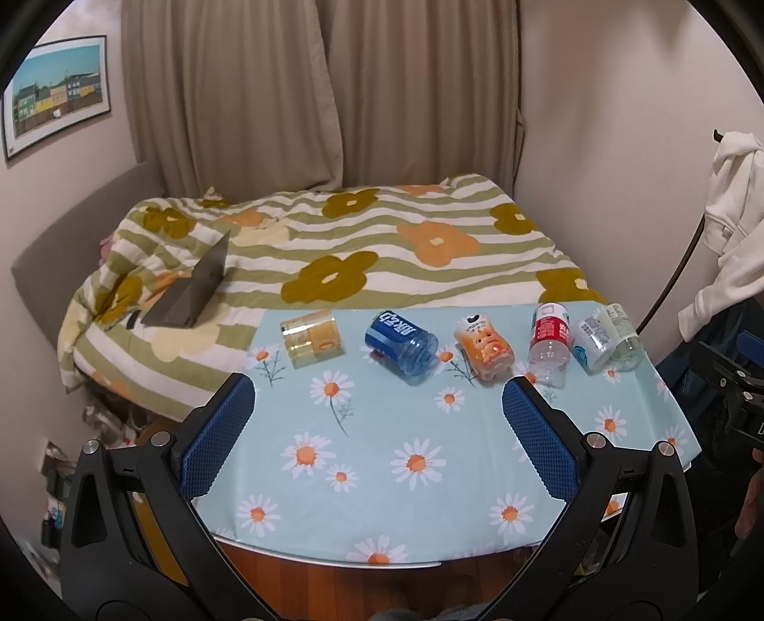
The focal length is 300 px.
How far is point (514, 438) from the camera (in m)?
0.32
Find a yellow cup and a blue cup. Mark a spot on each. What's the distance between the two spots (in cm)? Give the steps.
Yellow cup: pixel (313, 342), depth: about 40.8 cm
Blue cup: pixel (401, 344), depth: about 37.9 cm
Gap in the image plane: about 12.3 cm
Depth gap = 40.8 - 37.9 = 2.9 cm
Total distance = sqrt(gap in the image plane^2 + depth gap^2) = sqrt(12.3^2 + 2.9^2) = 12.6 cm
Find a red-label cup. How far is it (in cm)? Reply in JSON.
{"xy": [549, 347], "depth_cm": 36.1}
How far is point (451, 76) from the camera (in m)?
1.21
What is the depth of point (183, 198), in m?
1.30
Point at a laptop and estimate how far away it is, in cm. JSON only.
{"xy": [191, 292], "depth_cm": 68.9}
